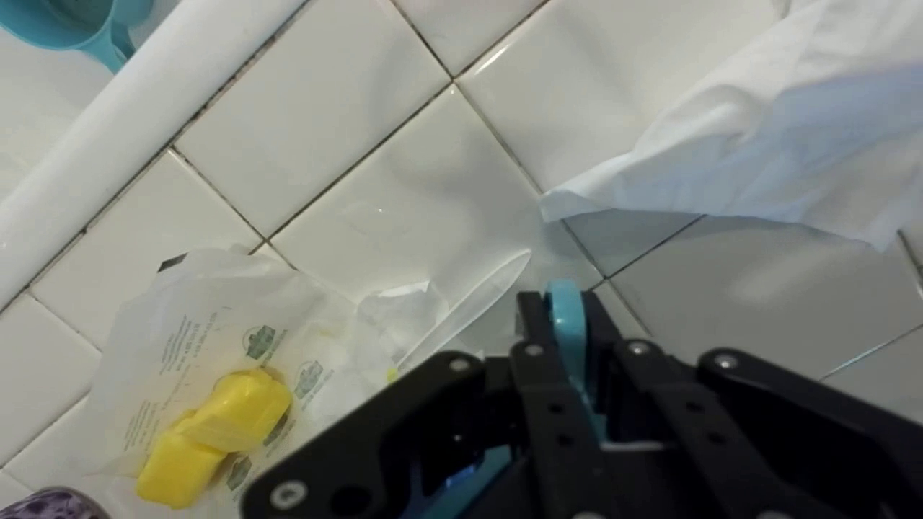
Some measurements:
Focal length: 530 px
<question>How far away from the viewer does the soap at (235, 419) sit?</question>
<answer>~24.2 centimeters.</answer>
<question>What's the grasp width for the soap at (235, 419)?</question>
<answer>~4.3 centimeters.</answer>
